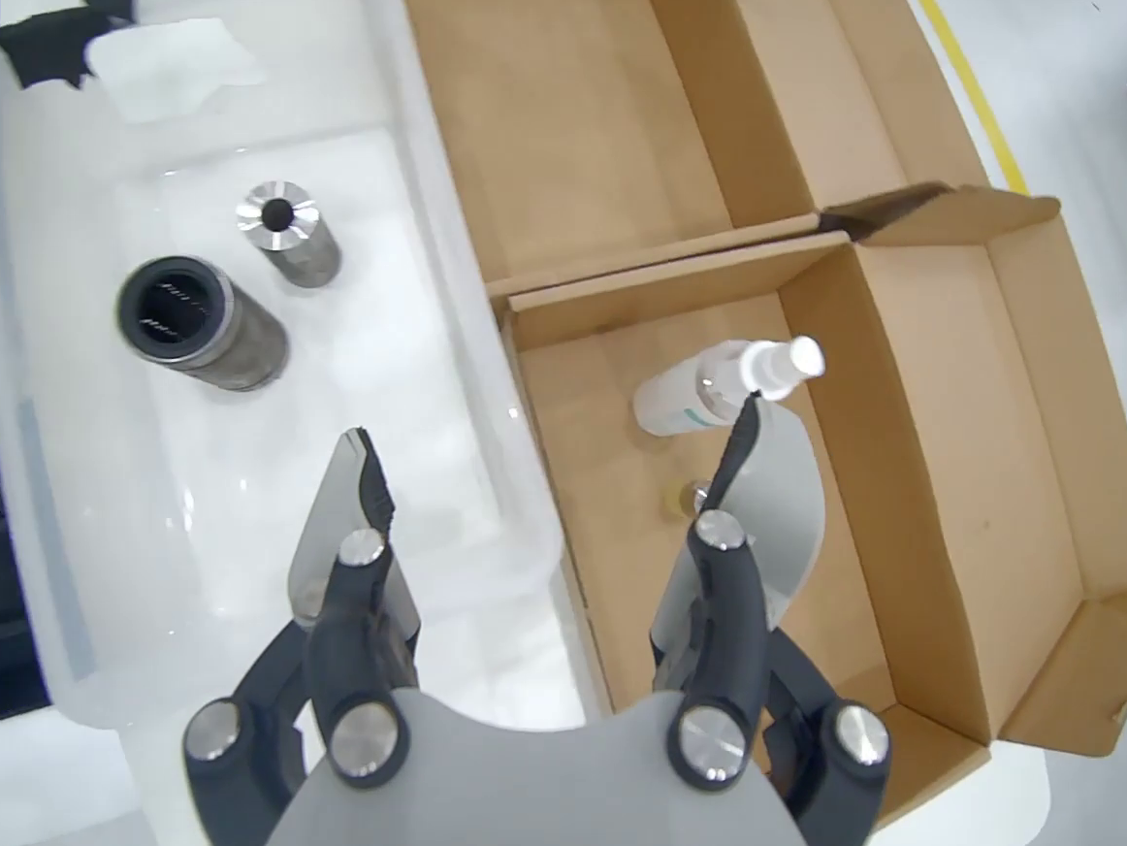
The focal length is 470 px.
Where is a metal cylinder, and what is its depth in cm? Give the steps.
Location: (184, 317)
Edge pixels: (185, 373), (223, 272)
Size in pixels = sqrt((223 - 185)**2 + (373 - 272)**2) = 108 px
Physical size ~ 5.0 cm
Distance from the camera = focal length * physical size / size in pixels = 470 * 5.0 / 108 = 21.8 cm
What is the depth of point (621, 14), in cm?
33.3
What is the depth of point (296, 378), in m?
0.272
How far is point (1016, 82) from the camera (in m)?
1.331
